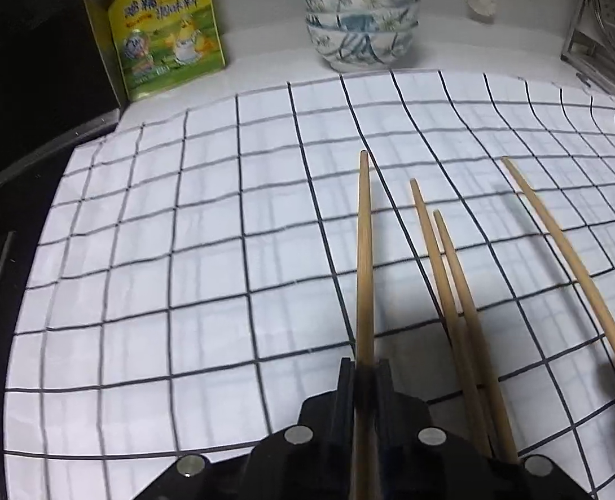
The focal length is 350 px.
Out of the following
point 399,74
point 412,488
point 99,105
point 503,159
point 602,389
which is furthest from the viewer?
point 99,105

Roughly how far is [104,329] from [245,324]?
3.62 inches

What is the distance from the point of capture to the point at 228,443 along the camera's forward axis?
137 millimetres

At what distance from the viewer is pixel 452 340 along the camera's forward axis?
155mm

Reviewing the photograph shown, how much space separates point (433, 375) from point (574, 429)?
0.273 ft

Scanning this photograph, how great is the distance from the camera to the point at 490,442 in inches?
4.83

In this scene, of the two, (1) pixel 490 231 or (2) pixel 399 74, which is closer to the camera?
(1) pixel 490 231

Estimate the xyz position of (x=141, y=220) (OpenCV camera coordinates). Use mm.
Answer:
(-120, -23, 227)

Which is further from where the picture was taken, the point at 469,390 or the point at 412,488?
the point at 469,390

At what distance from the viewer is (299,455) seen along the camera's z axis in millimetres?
69

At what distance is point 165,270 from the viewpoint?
0.652 ft

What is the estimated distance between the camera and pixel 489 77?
0.916 ft

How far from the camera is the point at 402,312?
169 millimetres

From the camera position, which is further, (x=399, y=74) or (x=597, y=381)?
(x=399, y=74)

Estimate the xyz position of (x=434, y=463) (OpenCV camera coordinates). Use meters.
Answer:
(0.027, 0.047, 0.062)

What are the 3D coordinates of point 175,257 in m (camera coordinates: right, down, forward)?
(-0.083, 0.003, 0.204)

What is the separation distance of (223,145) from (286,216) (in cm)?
9.7

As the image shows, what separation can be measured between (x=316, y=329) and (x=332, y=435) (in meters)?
0.094

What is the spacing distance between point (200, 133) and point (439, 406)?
10.45 inches

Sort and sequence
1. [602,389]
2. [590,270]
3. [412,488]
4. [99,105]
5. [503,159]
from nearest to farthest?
[412,488] < [602,389] < [590,270] < [503,159] < [99,105]

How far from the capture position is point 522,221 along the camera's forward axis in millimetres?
197

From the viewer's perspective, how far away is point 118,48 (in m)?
0.319

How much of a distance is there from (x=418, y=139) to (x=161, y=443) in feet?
0.868
